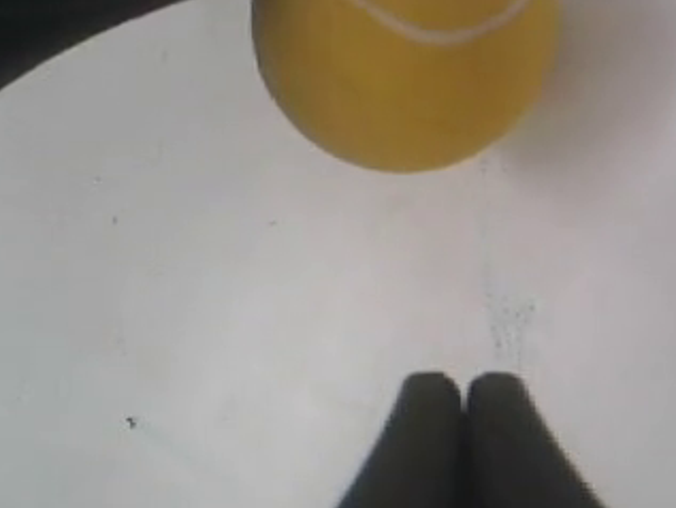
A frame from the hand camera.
**Question:** Does the camera see pixel <220, 22> at a greater distance than pixel <517, 152>?
**Answer:** Yep.

**Question:** From the camera, how far is pixel <325, 302> (millimetres)?
**Answer:** 279

**Question:** Let me know the depth of pixel <182, 496>. In millimetres, please.
**Answer:** 315

